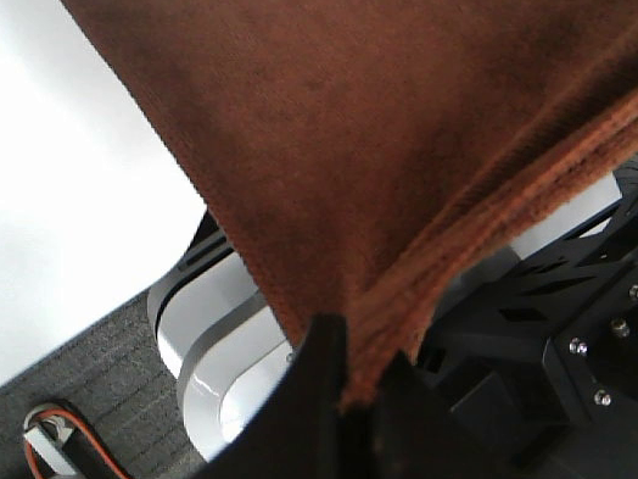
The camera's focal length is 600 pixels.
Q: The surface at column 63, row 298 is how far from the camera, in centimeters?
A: I'd say 27 centimeters.
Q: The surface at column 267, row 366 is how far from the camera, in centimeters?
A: I'd say 48 centimeters.
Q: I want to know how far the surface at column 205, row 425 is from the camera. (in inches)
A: I'd say 19 inches.
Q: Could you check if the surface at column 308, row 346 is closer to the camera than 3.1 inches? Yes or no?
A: no
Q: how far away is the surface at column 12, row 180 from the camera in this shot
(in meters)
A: Approximately 0.26 meters.
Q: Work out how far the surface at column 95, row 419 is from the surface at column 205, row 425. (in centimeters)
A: Estimated: 57 centimeters.
